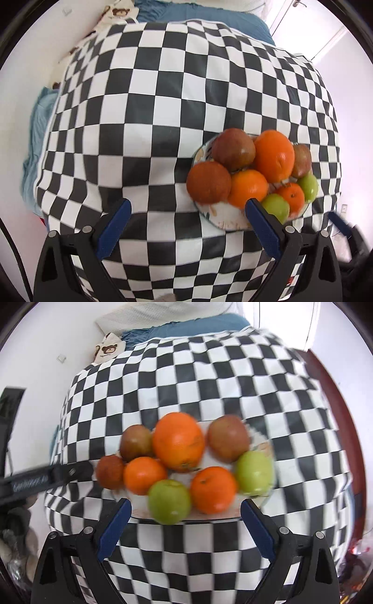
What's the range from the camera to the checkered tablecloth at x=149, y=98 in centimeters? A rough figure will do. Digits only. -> 18
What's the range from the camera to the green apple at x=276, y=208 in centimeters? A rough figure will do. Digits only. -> 16
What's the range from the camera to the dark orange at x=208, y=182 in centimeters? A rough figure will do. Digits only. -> 16
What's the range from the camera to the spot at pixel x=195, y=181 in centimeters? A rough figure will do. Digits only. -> 16
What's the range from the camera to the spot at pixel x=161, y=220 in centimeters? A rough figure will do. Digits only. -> 18
